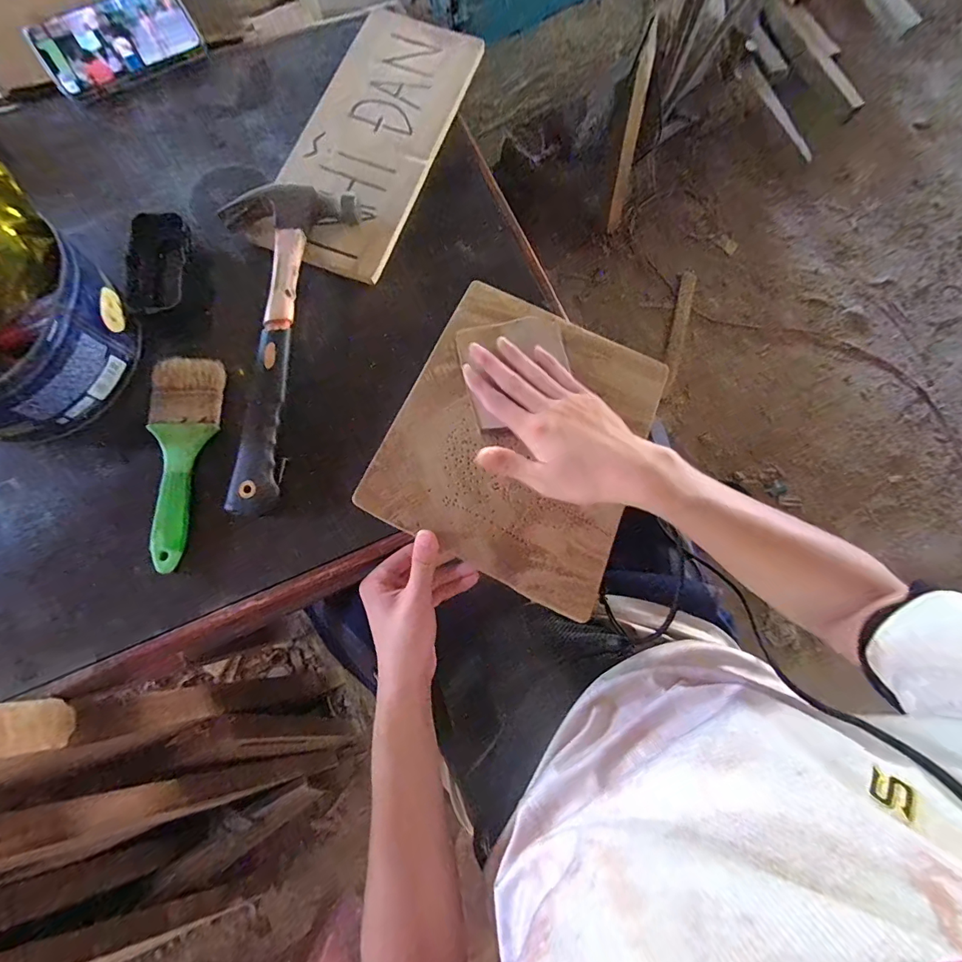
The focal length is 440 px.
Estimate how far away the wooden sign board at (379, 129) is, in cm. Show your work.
Endpoints: (424, 23), (310, 266)
Physical size ≈ 29.8 cm
Size in the image = sqrt((424 - 310)^2 + (266 - 23)^2) = 268 px
Distance = focal length * physical size / size in the image = 440 * 29.8 / 268 = 48.9 cm
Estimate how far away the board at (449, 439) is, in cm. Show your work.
Endpoints: (593, 332), (474, 569)
Physical size ≈ 25.0 cm
Size in the image = sqrt((593 - 474)^2 + (569 - 332)^2) = 265 px
Distance = focal length * physical size / size in the image = 440 * 25.0 / 265 = 41.5 cm
